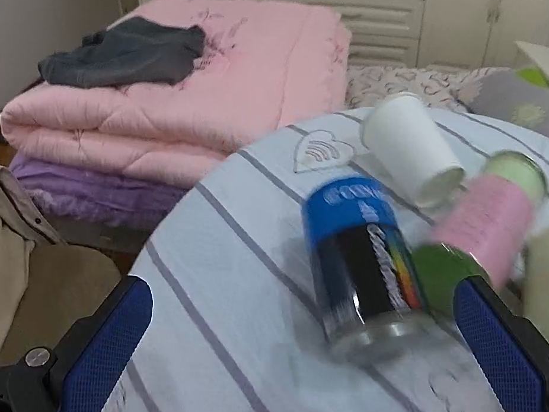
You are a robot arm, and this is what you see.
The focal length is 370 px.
* **max dimension of the white paper cup:** 10.0 cm
* **required jaw opening for the white paper cup:** 5.7 cm
